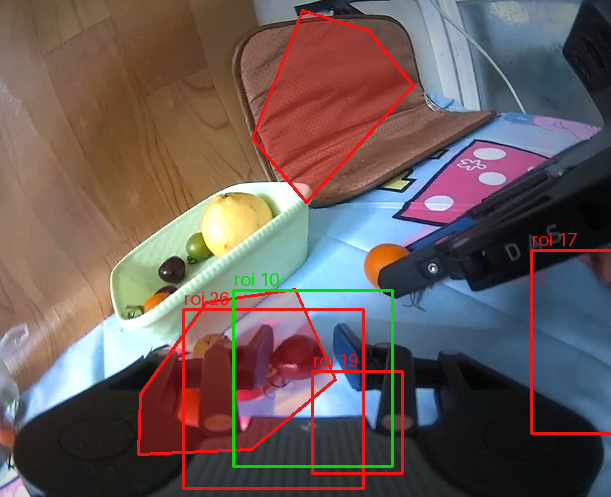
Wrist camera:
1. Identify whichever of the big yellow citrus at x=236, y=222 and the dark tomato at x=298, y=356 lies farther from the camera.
The big yellow citrus
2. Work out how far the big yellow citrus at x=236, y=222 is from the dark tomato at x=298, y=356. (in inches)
Roughly 5.5 in
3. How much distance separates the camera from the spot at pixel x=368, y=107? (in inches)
Roughly 17.8 in
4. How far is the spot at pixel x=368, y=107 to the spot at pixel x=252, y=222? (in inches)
Roughly 12.8 in
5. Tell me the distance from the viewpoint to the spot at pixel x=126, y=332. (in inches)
Roughly 9.8 in
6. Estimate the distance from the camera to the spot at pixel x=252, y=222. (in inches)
Roughly 9.9 in
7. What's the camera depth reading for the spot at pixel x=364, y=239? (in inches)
Roughly 9.3 in
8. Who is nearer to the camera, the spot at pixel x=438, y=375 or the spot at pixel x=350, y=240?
The spot at pixel x=438, y=375
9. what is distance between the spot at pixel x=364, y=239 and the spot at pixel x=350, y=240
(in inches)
Roughly 0.5 in
